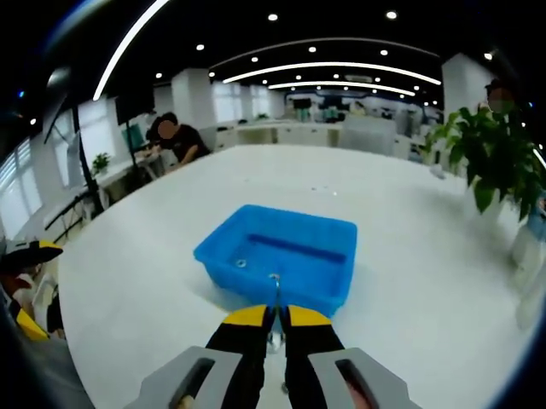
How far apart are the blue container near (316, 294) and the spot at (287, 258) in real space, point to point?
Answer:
108 mm
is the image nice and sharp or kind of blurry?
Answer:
a bit soft and blurry
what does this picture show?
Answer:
a gripper with yellow and black fingers is reaching toward a blue plastic bin on a white table in an office.
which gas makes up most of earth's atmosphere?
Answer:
nitrogen
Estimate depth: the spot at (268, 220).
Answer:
270 mm
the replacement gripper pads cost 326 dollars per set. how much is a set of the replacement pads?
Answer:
326 dollars
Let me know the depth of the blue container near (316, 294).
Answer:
144 mm
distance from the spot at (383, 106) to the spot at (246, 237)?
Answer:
5493 mm
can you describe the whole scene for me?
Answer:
it's a wide, fisheye-style view of an open office with a dark ceiling and curved strip lights. a big white table fills the middle with a blue bin on it, and a gripper comes in from the bottom. there's a person in dark clothes off to the left and a leafy green plant on the right.
